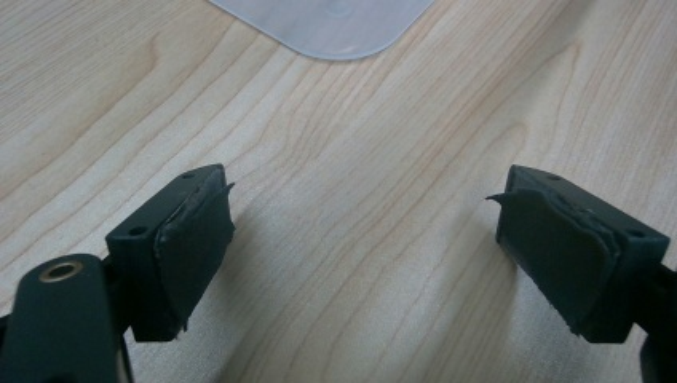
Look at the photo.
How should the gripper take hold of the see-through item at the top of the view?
Gently, by its edge.
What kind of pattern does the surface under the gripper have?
It has a wood-grain pattern of wavy, flowing lines.
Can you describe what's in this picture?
Two dark gripper fingers are held open over a light wood-look surface, with the rounded corner of a translucent greyish plastic item showing at the top edge.
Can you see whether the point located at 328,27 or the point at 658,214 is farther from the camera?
point located at 328,27
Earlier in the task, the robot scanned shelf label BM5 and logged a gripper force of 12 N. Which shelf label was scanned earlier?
BM5
